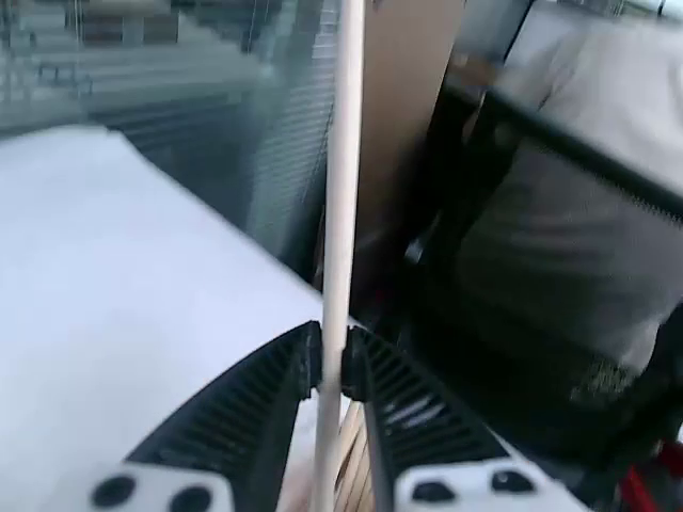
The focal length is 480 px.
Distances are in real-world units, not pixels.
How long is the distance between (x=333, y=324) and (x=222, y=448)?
5.1 cm

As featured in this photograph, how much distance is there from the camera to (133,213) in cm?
60.3

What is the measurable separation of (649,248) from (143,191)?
67.7cm

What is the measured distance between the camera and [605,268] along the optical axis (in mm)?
683

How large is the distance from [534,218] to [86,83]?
0.685 m

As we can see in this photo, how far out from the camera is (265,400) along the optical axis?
0.323 ft

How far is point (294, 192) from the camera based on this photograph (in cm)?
119.9

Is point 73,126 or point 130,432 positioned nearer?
point 130,432

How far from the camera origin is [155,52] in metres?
0.758

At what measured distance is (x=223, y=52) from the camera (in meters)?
0.851

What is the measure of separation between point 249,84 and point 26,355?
65.8cm

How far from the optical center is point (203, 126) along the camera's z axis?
2.932ft

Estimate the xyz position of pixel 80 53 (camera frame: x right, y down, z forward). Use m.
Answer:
(-0.352, -0.269, 0.672)

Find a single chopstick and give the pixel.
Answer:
(344,160)

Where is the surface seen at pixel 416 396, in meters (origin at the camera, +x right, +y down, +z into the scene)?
(0.017, 0.030, 0.100)

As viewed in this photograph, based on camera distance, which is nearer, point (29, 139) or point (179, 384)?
point (179, 384)

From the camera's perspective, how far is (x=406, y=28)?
879mm

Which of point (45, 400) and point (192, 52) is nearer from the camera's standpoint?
point (45, 400)
